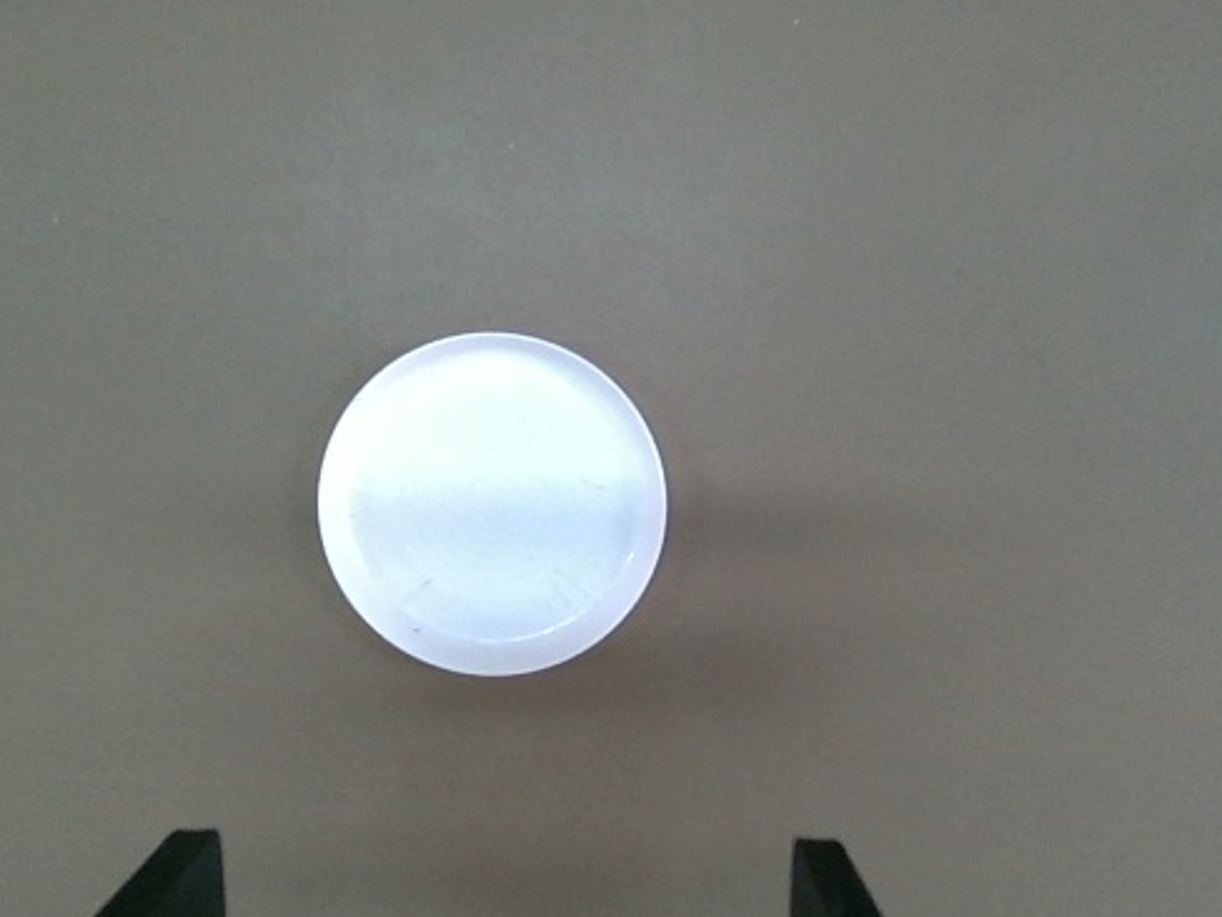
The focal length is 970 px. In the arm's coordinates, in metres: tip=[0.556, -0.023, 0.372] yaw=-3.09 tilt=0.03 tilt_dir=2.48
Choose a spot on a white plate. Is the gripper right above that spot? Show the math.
White plate: at (492, 492)
Spot straight below the gripper: (537, 524)
Offset right in the image ≈ -0.024 m
Offset up in the image ≈ 0.018 m
Image right, in the arm's axes = (cos(yaw), sin(yaw)) = (cos(-3.09), sin(-3.09)) = (-0.999, -0.052)
Image up, in the arm's axes = (-sin(yaw), cos(yaw)) = (0.052, -0.999)
Move = offset right × image right + offset up × image up = -0.024 × (-0.999, -0.052) + 0.018 × (0.052, -0.999) = (0.025, -0.017) m
Goal = tip + move = (0.556, -0.023) + (0.025, -0.017) = (0.581, -0.040) m
Distance to move = √(0.025² + (-0.017)²) = 0.030 m
Lined up (within 0.02 m)? 0.030 ≥ 0.02, so no
